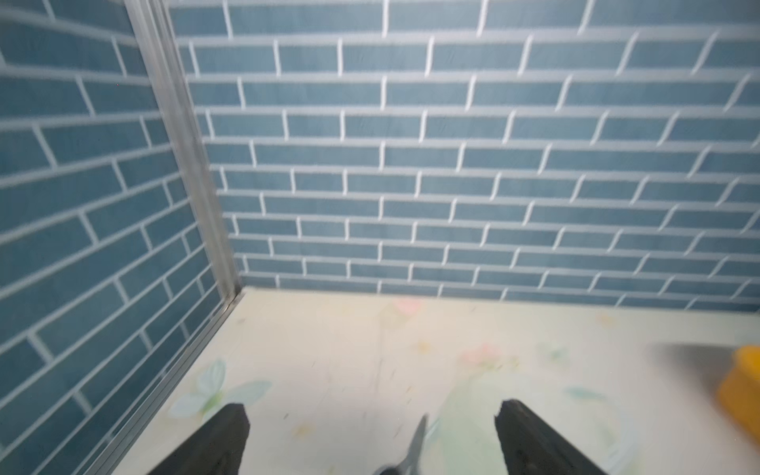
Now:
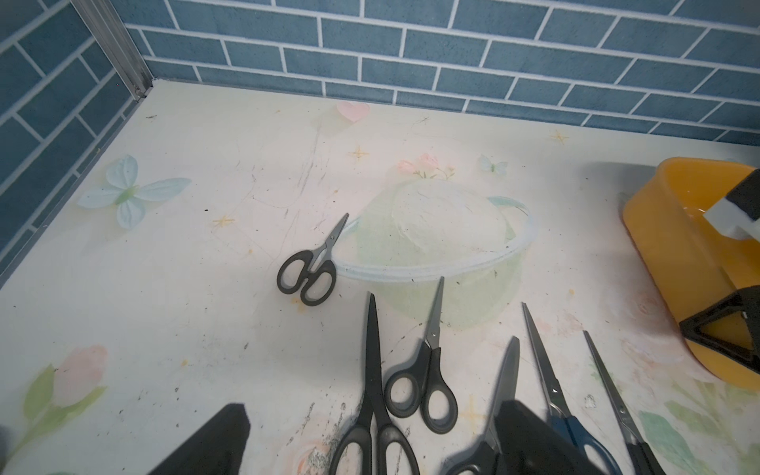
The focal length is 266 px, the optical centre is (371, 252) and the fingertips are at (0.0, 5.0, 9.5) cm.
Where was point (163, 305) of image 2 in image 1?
out of view
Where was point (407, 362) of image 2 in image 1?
out of view
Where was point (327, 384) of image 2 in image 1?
out of view
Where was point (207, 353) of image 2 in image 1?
out of view
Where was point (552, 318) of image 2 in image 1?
out of view
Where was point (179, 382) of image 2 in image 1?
out of view
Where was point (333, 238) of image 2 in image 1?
[416, 448]
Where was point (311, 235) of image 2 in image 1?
[393, 444]
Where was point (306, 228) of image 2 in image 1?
[387, 435]
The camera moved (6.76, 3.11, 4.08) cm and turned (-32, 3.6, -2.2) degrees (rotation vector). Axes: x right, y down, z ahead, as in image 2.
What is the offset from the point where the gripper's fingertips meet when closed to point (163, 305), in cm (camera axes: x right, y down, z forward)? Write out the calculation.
Match in image 1: out of view, so can't triangulate
Estimated depth ≈ 25.6 cm
Right of the camera ≈ -20.1 cm
Down from the camera ≈ 4.7 cm
From the fingertips = (right, down, depth) - fingertips = (-20.1, 4.7, 25.6) - (0.0, 5.0, 9.5) = (-20.1, -0.3, 16.1) cm
Would the fingertips close on that exact spot? no
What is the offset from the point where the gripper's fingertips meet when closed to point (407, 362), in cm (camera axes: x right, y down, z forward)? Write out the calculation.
Match in image 1: out of view, so can't triangulate
Estimated depth ≈ 24.8 cm
Right of the camera ≈ 3.4 cm
Down from the camera ≈ 9.6 cm
From the fingertips = (right, down, depth) - fingertips = (3.4, 9.6, 24.8) - (0.0, 5.0, 9.5) = (3.4, 4.6, 15.3) cm
Would the fingertips close on that exact spot? no
